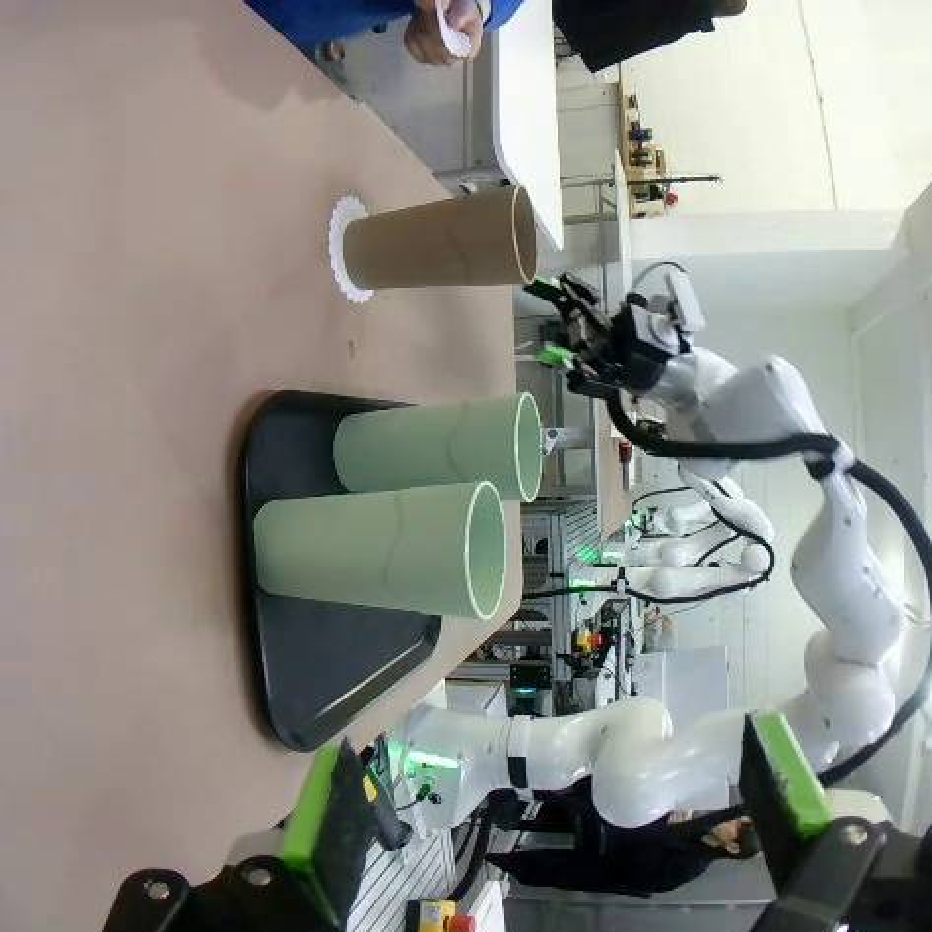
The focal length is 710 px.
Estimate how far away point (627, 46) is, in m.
3.564
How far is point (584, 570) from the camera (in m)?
2.760
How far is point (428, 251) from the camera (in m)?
0.559
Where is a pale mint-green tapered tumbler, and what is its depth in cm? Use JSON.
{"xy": [424, 546], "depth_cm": 40.7}
